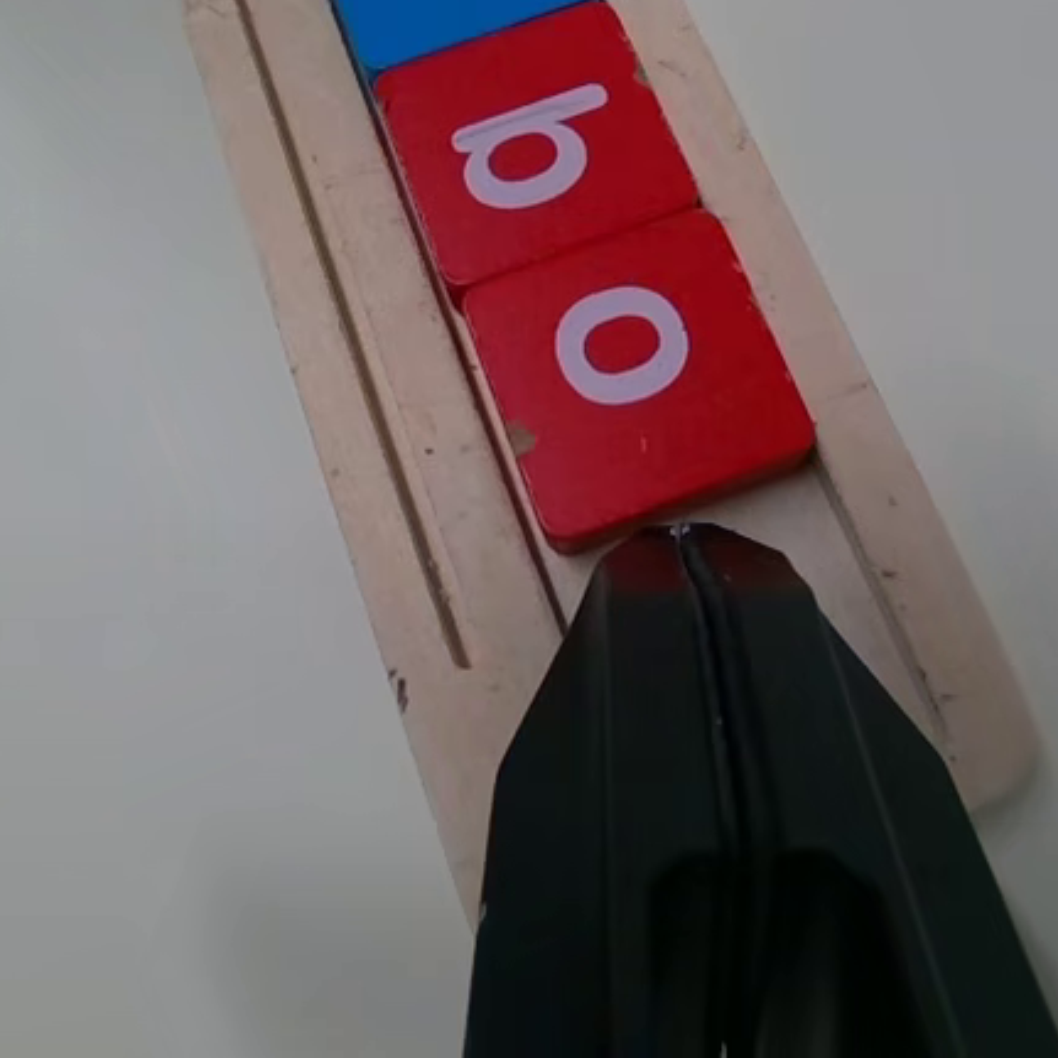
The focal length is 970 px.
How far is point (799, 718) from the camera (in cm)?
6.7
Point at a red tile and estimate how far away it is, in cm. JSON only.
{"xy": [634, 418], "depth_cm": 10.3}
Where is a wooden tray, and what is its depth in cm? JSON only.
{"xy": [472, 602], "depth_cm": 10.1}
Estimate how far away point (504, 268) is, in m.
0.108
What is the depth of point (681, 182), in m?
0.111
